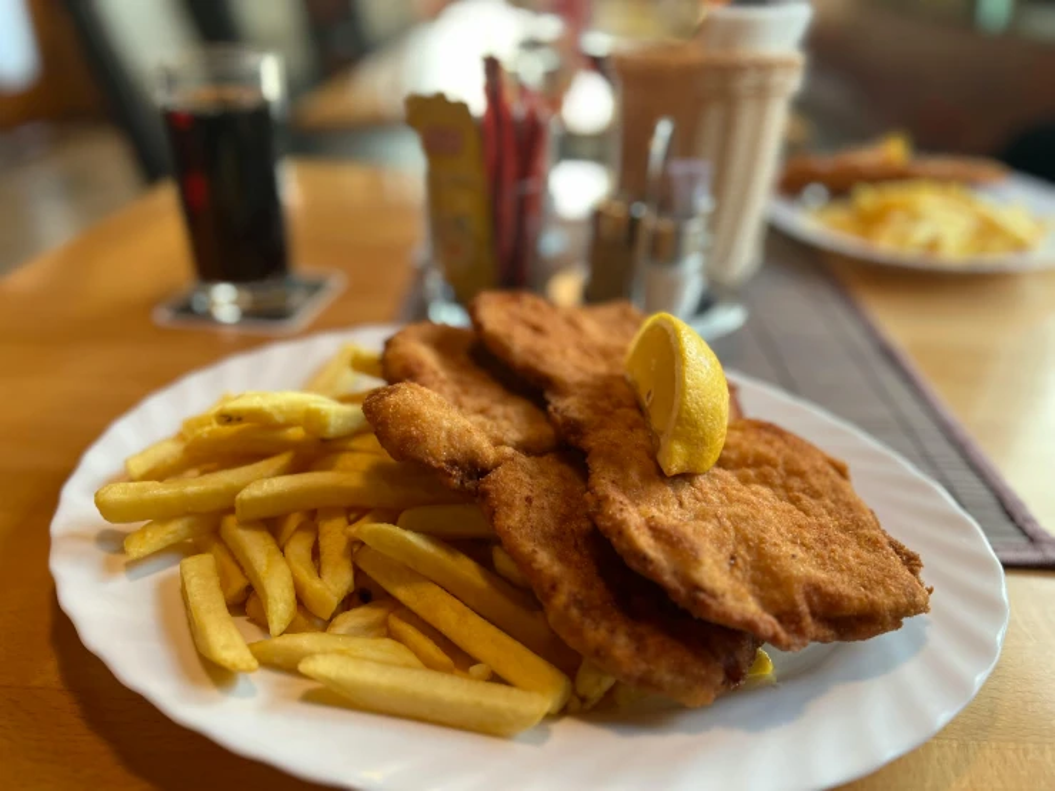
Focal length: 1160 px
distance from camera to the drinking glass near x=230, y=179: 60.3 cm
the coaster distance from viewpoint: 62.0 cm
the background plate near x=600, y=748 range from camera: 32.5 cm
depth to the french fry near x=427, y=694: 32.6 cm
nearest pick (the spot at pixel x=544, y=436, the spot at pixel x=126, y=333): the spot at pixel x=544, y=436
